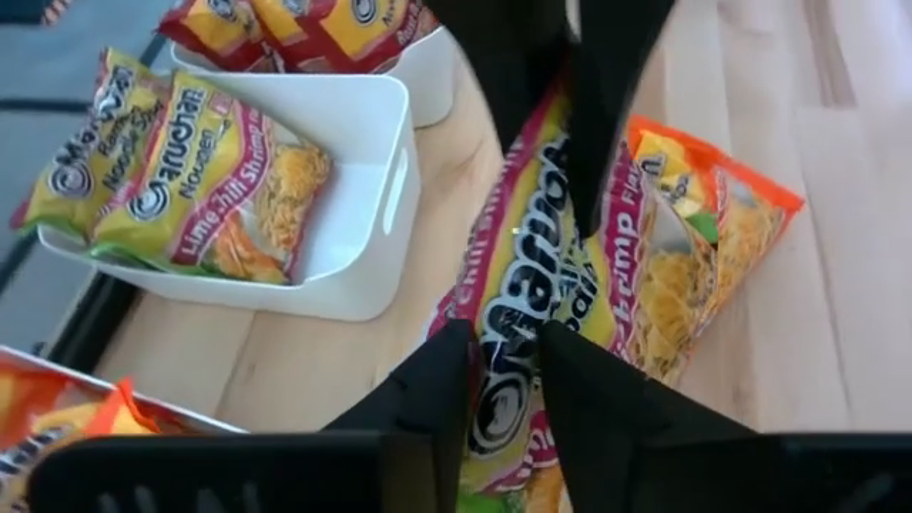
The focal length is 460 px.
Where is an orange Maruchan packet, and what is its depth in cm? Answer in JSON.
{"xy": [210, 26], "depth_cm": 31.2}
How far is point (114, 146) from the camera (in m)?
0.265
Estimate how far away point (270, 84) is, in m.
0.303
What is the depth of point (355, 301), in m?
0.273
